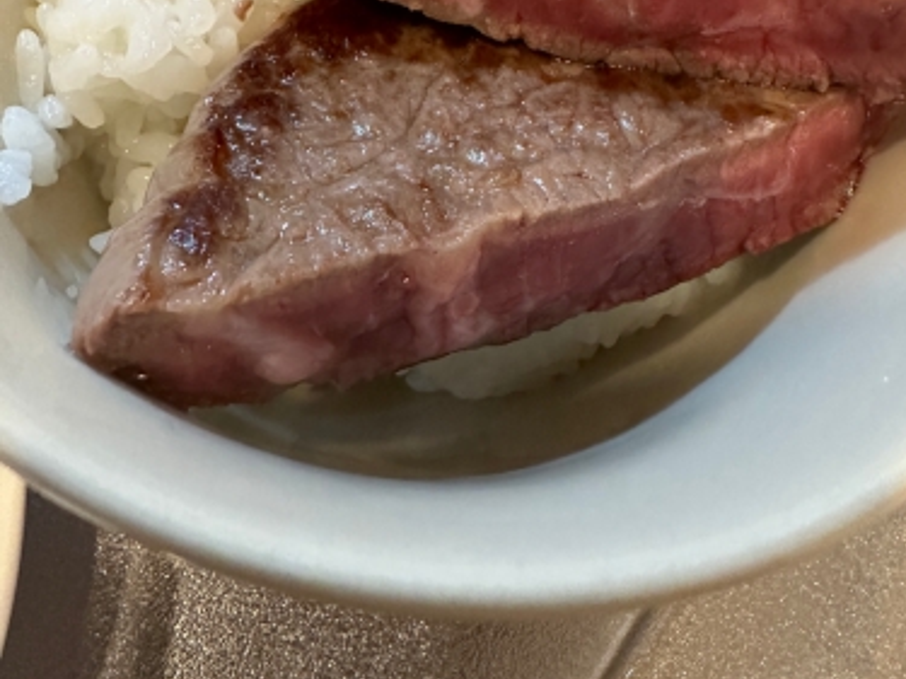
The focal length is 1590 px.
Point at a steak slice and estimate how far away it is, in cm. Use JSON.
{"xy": [438, 206], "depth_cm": 15.7}
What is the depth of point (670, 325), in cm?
18.1
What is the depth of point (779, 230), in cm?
17.0
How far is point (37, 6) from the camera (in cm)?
18.1
